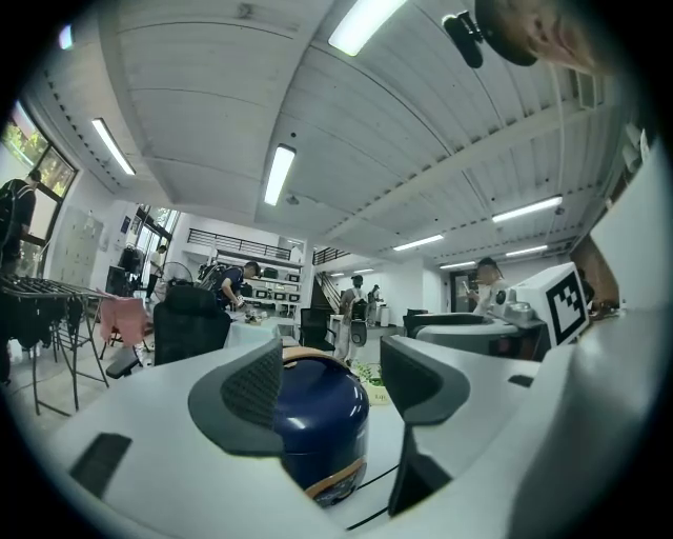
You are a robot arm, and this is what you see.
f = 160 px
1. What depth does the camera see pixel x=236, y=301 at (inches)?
66.6 in from the camera.
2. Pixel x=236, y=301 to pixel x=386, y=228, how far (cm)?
Approximately 321.0 cm.
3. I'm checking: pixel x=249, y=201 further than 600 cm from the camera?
no
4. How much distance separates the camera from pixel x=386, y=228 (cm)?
About 347.1 cm.
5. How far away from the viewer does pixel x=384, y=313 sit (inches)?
Close to 204.5 in.
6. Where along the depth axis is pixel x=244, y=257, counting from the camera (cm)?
Pixel x=244, y=257 sits about 292.4 cm away.
